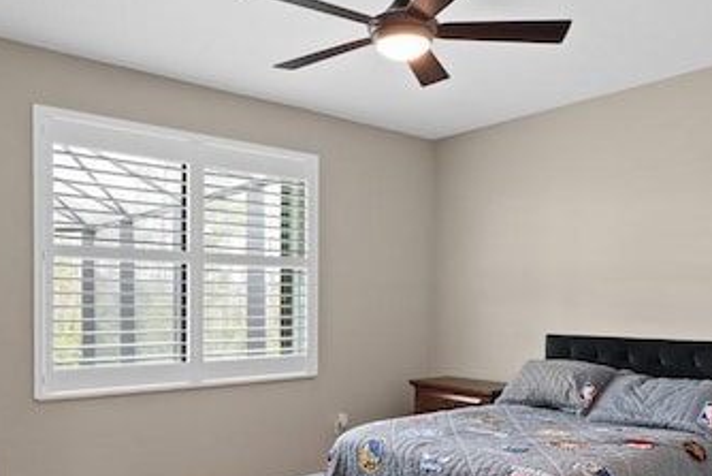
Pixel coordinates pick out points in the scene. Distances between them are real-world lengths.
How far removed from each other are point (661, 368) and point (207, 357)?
105 inches

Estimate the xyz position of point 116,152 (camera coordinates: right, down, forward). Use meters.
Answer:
(-1.33, -0.47, 3.76)

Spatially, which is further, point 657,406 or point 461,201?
point 461,201

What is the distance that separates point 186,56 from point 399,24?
5.14 feet

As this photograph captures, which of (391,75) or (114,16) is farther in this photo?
(391,75)

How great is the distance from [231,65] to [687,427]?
117 inches

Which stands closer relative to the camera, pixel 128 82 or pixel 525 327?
pixel 128 82

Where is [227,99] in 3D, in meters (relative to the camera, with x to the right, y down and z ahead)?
(-0.80, -0.85, 4.22)

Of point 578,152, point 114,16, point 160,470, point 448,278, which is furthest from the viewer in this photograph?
point 448,278

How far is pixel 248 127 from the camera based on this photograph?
14.1 ft

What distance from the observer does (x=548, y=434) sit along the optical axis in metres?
3.08

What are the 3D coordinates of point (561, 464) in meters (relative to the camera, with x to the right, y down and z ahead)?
(0.78, 0.86, 2.50)

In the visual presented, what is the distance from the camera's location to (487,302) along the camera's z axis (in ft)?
16.1

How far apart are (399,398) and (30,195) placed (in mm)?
2912

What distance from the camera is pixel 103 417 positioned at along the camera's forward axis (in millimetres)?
3560

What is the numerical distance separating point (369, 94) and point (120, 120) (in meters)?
1.50

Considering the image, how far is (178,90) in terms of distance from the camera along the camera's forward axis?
4.02 metres

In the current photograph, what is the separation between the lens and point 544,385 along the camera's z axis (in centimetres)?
383

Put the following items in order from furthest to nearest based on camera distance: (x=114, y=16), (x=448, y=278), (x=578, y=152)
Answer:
(x=448, y=278) > (x=578, y=152) > (x=114, y=16)

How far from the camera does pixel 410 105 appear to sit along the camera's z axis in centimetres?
449

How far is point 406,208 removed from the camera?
5184mm

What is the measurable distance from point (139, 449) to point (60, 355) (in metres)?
0.69

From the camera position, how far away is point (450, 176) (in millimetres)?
5300
